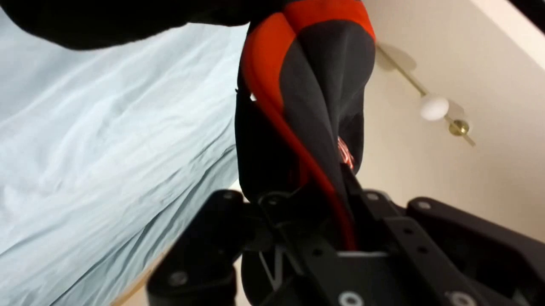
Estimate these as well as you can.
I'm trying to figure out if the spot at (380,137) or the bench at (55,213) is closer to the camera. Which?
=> bench at (55,213)
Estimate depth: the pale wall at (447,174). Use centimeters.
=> 186.7
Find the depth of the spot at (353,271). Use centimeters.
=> 7.8
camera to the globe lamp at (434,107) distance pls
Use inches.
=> 69.7
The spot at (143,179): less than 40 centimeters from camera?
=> No.
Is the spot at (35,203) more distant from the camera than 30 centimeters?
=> Yes.
